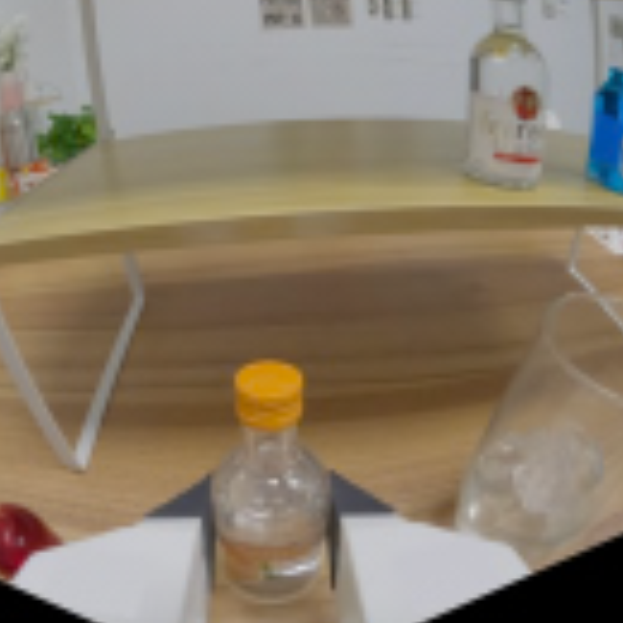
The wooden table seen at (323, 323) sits 35 centimetres from the camera.
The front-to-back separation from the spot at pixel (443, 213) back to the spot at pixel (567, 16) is 138 centimetres.
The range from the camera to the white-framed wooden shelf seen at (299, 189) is 16 centimetres.
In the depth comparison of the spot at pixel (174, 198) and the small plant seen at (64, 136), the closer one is the spot at pixel (174, 198).
